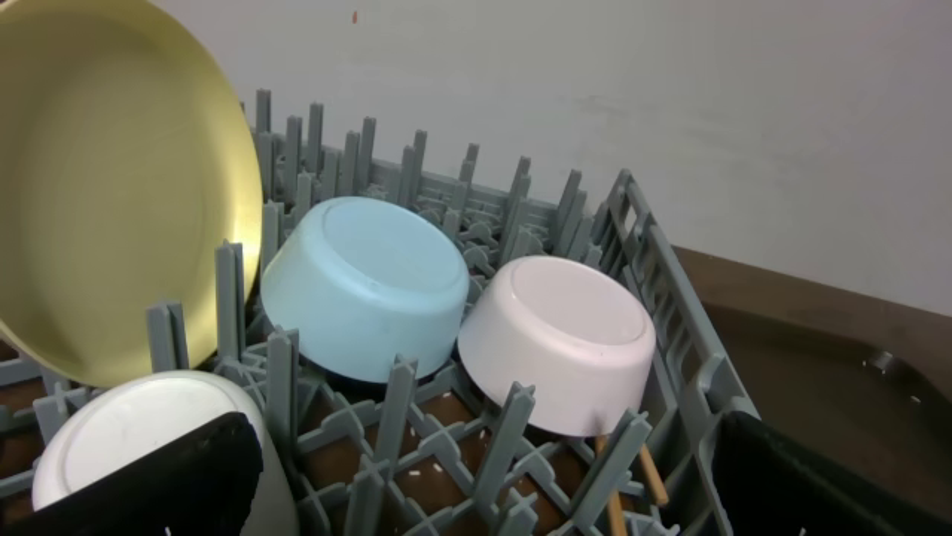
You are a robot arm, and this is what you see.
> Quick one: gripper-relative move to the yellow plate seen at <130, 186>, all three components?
left: 17.9 centimetres / up: 0.2 centimetres / forward: 16.7 centimetres
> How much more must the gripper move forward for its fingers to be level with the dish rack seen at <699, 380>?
approximately 13.6 centimetres
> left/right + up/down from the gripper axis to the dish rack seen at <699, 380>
right: 11.9 centimetres / down: 9.6 centimetres
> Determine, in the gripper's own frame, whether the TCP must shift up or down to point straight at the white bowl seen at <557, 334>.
down
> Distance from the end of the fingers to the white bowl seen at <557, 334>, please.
approximately 15.3 centimetres
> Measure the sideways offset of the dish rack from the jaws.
right: 11.9 centimetres
